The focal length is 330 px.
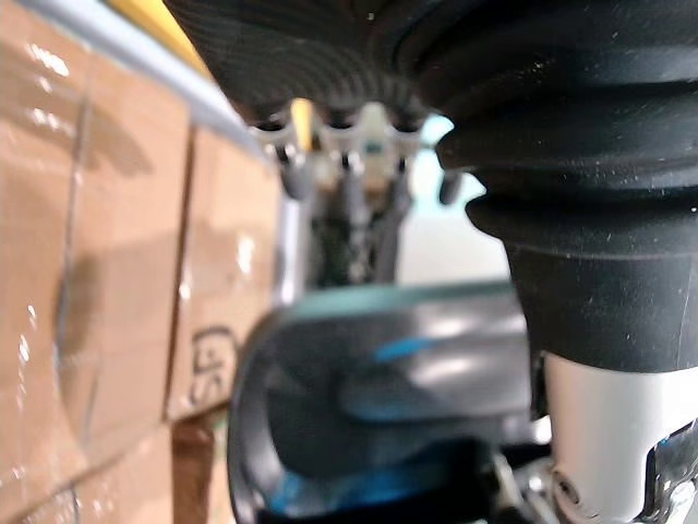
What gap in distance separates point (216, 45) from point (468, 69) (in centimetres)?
5.7

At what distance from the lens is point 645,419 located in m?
0.08

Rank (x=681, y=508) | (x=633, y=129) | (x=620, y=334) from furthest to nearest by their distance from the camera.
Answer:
(x=681, y=508) > (x=620, y=334) > (x=633, y=129)

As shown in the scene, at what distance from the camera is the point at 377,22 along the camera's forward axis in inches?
2.47

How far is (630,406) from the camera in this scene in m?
0.08

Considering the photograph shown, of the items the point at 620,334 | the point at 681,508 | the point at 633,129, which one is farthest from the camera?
the point at 681,508

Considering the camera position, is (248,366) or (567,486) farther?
(248,366)

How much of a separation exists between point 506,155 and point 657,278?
38mm

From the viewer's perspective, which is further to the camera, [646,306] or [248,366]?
[248,366]

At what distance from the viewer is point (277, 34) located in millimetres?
72

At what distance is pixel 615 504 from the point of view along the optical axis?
3.60 inches

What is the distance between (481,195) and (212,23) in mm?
68

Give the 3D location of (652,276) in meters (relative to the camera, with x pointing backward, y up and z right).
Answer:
(-0.064, -0.001, 0.057)

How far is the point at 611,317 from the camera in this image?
70mm

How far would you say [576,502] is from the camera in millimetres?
98

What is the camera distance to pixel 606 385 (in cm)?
7.8

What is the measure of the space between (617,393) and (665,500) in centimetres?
4.7

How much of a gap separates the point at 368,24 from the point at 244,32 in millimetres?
27

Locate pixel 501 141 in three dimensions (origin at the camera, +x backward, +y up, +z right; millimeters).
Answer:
(-61, 24, 26)

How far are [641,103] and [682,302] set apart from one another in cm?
4.2

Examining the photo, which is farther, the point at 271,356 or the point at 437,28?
the point at 271,356

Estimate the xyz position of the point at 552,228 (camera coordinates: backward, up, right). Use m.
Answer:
(-0.062, 0.008, 0.036)

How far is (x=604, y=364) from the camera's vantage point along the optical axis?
7.5cm
